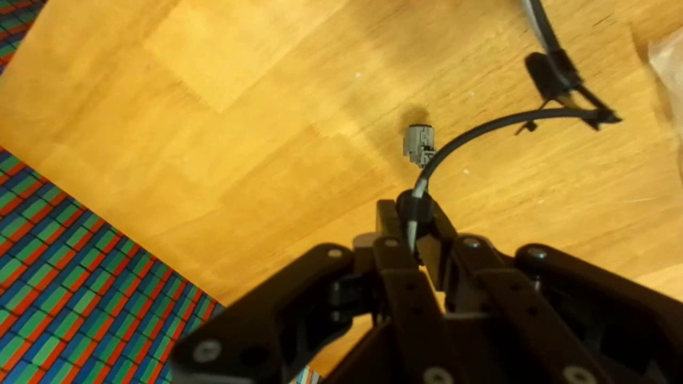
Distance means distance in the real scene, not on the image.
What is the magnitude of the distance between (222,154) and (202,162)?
0.025m

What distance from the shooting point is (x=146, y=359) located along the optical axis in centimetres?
66.7

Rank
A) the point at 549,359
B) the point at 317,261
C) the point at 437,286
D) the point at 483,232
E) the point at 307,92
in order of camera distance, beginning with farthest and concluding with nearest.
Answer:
the point at 483,232 → the point at 307,92 → the point at 437,286 → the point at 317,261 → the point at 549,359

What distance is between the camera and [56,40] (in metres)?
0.331

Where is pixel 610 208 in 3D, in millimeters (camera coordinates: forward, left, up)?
(354, -242, -13)

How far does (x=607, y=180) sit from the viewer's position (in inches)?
13.31

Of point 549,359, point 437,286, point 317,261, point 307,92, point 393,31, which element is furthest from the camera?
point 307,92

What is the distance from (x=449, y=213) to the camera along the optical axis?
38.1 centimetres

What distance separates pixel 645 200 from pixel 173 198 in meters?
0.451

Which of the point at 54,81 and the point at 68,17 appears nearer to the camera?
the point at 68,17

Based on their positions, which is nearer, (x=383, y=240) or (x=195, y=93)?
(x=383, y=240)

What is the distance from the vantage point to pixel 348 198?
38.6 centimetres

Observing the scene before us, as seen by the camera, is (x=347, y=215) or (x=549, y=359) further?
(x=347, y=215)

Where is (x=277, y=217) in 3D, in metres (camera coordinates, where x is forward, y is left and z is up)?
(0.413, 0.069, -0.025)

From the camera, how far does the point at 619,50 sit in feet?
0.916

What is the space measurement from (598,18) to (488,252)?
0.239 metres

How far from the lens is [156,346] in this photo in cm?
68.6

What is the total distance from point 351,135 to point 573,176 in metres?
0.196

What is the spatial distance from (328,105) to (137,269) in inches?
22.85

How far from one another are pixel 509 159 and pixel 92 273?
0.680m

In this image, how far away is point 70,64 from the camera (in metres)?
0.342

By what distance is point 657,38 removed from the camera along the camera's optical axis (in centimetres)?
27.1

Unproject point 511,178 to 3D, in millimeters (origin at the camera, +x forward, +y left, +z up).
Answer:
(350, -151, 13)
